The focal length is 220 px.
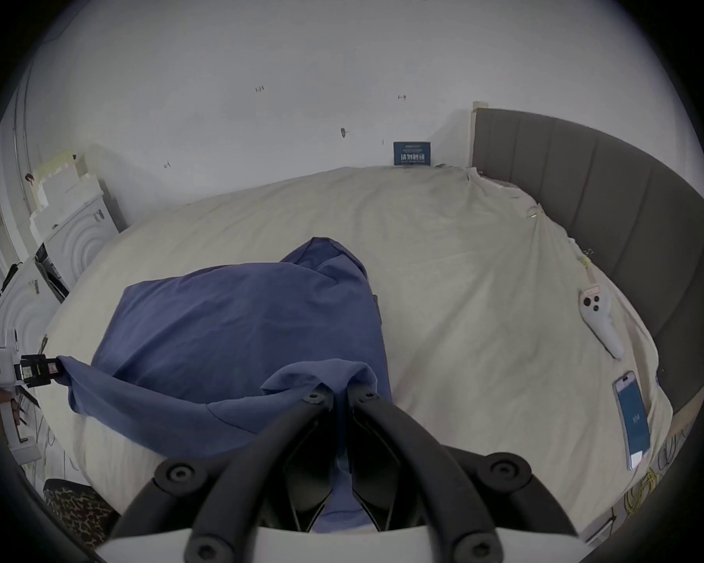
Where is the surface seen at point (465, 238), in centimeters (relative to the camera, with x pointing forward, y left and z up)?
(39.6, -22.2, 8.4)

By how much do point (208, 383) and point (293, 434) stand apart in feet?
0.784

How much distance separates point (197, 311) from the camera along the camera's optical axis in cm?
30.7

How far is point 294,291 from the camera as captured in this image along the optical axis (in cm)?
30.9

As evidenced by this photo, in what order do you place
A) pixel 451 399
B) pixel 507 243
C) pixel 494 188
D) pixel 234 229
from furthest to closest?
1. pixel 494 188
2. pixel 234 229
3. pixel 507 243
4. pixel 451 399

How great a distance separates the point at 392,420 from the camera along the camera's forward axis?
6.8 centimetres

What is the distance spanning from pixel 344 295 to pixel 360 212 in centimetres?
29.4

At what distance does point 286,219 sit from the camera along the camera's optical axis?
21.29 inches

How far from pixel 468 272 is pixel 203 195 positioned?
128.9cm

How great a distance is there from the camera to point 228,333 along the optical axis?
0.274m

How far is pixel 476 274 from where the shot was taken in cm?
32.2

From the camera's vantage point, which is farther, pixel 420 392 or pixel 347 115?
pixel 347 115

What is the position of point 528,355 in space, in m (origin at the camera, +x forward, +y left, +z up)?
(0.213, -0.224, -0.092)

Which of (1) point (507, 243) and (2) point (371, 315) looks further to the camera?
(1) point (507, 243)

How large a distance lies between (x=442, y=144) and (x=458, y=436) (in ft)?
3.650

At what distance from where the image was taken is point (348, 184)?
712 millimetres

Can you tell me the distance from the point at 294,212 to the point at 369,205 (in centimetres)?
20.4

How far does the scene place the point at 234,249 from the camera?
1.502ft

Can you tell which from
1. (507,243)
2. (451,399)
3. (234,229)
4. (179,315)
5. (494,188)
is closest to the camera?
(451,399)

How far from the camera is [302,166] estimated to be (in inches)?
37.08

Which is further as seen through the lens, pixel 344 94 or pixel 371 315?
pixel 344 94

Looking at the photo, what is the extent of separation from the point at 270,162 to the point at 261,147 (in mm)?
88

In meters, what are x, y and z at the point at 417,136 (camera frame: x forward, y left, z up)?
(0.853, -0.305, 0.666)
